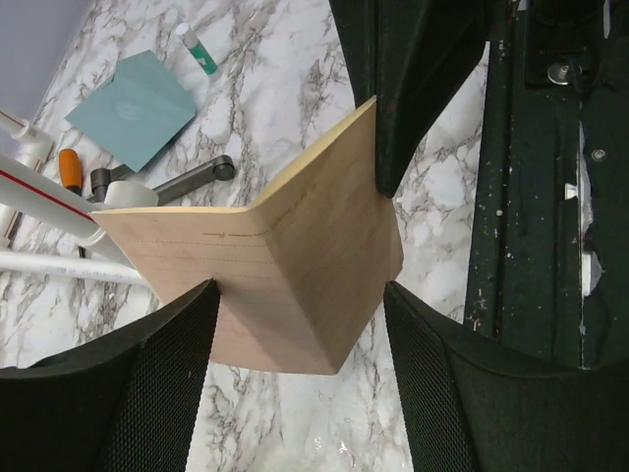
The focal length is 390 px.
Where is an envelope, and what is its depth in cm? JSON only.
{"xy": [134, 113], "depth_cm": 55.5}
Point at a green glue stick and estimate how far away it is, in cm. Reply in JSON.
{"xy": [184, 31], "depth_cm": 47.2}
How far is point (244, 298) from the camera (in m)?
0.139
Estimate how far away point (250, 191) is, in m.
0.457
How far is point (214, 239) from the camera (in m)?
0.122
